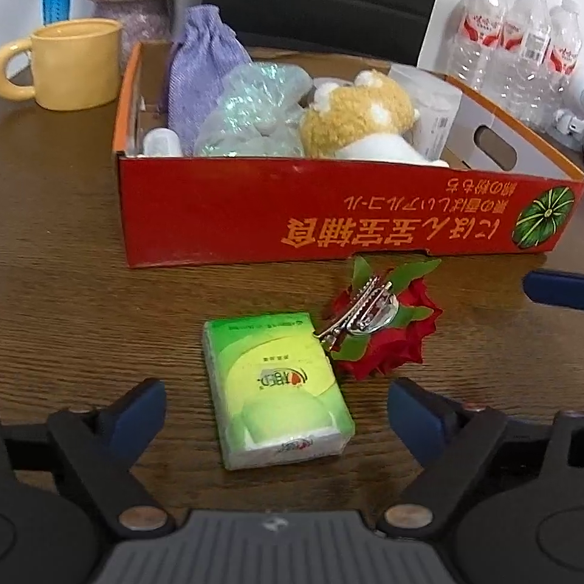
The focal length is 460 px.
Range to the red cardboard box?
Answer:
about 10 in
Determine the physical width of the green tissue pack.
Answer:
about 2 in
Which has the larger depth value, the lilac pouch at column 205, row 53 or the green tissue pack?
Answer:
the lilac pouch
